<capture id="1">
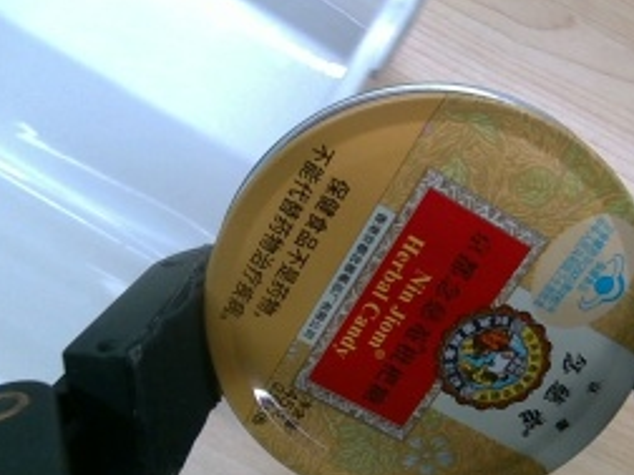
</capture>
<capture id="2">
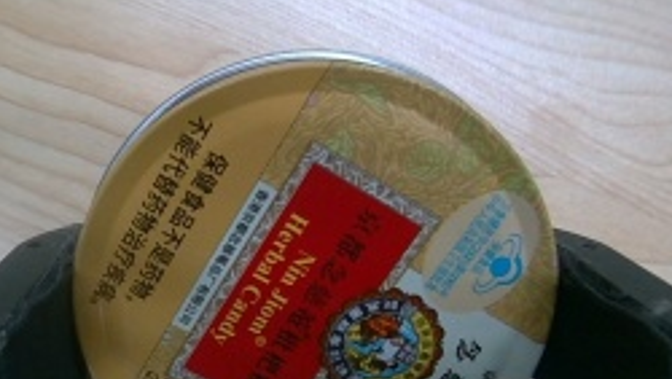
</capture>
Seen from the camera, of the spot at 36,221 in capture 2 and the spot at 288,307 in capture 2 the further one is the spot at 36,221 in capture 2.
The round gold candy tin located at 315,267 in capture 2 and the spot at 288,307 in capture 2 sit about 0.6 cm from each other.
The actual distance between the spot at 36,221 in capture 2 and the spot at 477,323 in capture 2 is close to 15.5 cm.
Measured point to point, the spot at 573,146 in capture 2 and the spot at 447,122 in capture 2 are 14.5 cm apart.
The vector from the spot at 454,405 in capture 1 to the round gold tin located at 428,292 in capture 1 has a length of 1.8 cm.
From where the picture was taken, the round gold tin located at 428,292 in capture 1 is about 7.1 cm away.
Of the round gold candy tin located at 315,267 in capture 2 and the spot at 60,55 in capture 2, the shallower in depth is the round gold candy tin located at 315,267 in capture 2.
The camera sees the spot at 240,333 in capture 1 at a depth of 7.5 cm.
